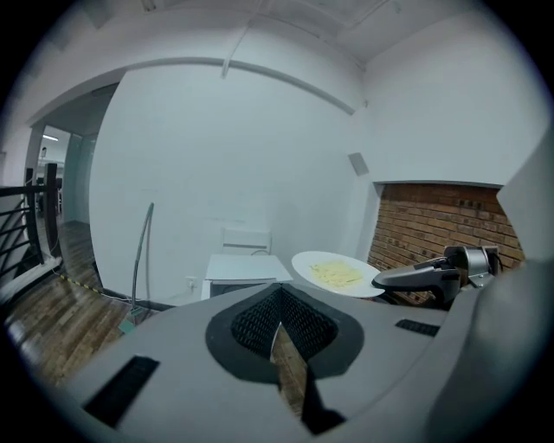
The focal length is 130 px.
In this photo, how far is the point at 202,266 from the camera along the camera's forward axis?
2.770ft

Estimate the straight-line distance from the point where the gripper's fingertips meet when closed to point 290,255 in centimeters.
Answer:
97.3

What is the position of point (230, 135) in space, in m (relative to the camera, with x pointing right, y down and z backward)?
(-0.316, -0.562, -0.751)

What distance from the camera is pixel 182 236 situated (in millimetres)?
767

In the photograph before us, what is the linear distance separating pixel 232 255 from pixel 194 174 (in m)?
0.581

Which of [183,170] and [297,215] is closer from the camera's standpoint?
[183,170]

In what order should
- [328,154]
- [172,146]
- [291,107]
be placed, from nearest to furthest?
[172,146], [291,107], [328,154]

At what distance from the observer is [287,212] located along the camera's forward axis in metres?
0.974

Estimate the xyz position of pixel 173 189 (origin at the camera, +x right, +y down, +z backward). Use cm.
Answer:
(-67.8, -19.4, -70.2)

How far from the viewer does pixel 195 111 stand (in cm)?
63.6

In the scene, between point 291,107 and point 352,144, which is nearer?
point 291,107

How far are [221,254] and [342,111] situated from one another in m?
1.619

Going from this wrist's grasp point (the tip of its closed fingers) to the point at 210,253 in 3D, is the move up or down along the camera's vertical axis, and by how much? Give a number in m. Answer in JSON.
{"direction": "down", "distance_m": 0.188}

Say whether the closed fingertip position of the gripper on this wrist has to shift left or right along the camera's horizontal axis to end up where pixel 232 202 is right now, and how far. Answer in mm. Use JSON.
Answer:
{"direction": "left", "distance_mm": 314}

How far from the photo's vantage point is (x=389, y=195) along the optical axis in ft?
3.253

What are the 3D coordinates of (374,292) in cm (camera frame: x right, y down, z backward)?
(11.6, 8.7, -12.5)

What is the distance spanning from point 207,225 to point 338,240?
114.2 centimetres

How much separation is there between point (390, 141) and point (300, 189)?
93.0 cm

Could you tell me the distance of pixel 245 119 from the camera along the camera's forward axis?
0.755 meters

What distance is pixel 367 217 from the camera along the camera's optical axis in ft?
3.519

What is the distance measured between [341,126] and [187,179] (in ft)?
4.413

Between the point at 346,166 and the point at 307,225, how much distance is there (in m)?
0.667

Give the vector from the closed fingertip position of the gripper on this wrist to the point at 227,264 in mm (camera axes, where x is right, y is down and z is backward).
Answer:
(-294, 197, -574)

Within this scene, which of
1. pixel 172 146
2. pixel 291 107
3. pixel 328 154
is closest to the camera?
pixel 172 146

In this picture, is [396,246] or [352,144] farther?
[352,144]

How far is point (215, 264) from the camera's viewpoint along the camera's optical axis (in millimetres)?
653

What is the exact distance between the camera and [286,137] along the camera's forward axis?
0.865 metres
